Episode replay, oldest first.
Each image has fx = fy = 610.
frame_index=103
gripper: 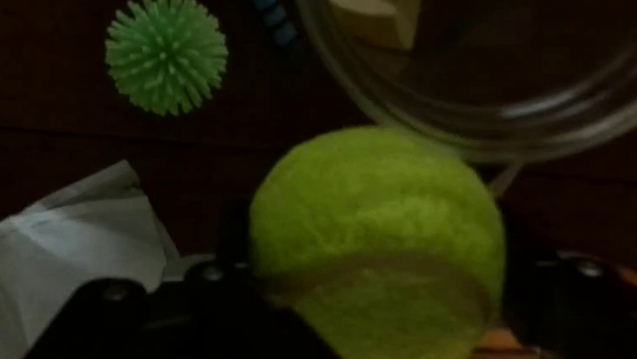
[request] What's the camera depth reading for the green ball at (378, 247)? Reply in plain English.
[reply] Roughly 0.133 m from the viewpoint.
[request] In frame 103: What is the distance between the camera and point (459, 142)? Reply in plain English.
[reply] Around 0.130 m.
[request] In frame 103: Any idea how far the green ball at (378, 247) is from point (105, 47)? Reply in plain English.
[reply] Looks like 0.131 m.
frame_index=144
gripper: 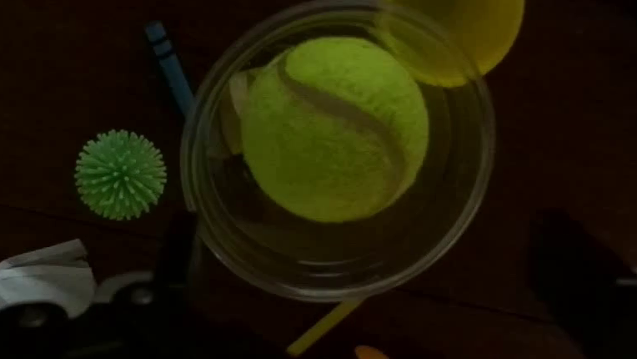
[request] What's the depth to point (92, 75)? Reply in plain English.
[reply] It's roughly 0.263 m from the lens.
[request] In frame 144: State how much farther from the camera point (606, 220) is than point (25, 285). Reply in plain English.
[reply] Something like 0.070 m.
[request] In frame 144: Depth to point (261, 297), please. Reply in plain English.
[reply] Depth: 0.324 m.
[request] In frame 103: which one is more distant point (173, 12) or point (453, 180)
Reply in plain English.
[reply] Looks like point (173, 12).
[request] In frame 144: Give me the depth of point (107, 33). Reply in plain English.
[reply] About 0.258 m from the camera.
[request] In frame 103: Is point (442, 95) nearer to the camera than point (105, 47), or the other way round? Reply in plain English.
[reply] Closer: point (442, 95)
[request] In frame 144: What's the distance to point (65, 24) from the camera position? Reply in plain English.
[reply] Close to 0.253 m.
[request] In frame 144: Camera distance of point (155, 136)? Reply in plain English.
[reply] Looks like 0.280 m.
